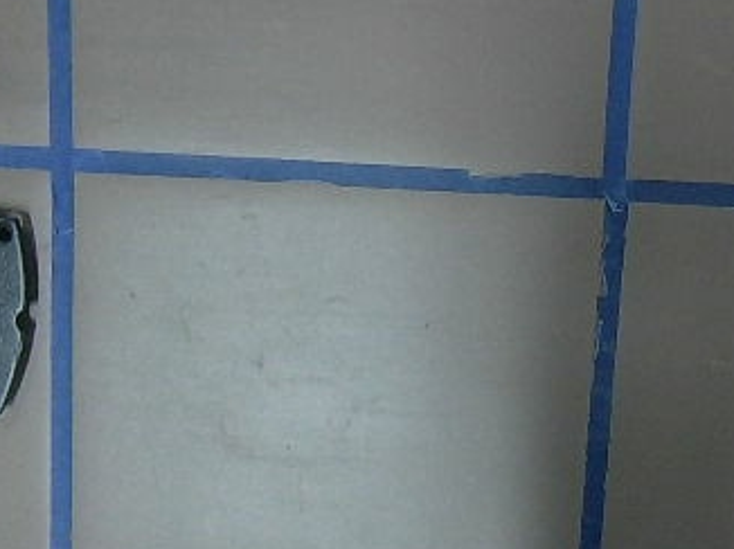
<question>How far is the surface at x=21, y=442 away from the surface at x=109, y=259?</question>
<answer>9.4 cm</answer>
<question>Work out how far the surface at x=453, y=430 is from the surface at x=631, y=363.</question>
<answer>8.4 cm</answer>
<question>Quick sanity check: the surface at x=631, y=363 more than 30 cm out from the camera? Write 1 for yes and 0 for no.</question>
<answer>1</answer>
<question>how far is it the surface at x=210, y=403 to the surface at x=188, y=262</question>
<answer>6.4 cm</answer>
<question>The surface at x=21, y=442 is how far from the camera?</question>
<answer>48.3 cm</answer>
